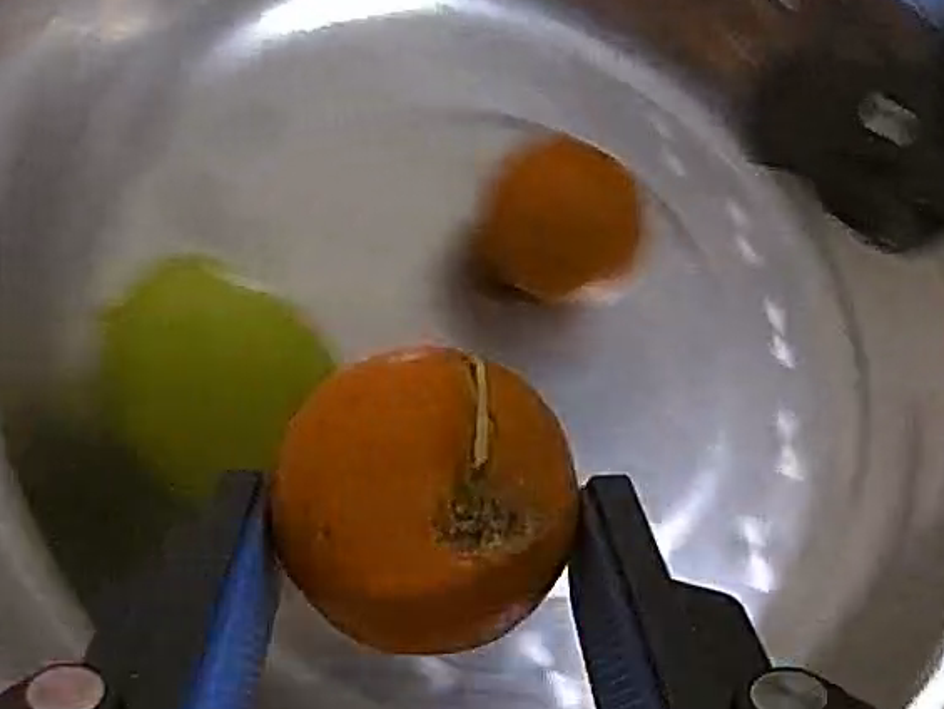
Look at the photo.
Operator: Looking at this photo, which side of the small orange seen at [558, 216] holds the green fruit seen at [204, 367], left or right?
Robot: left
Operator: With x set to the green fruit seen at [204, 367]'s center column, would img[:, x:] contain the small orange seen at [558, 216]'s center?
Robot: yes
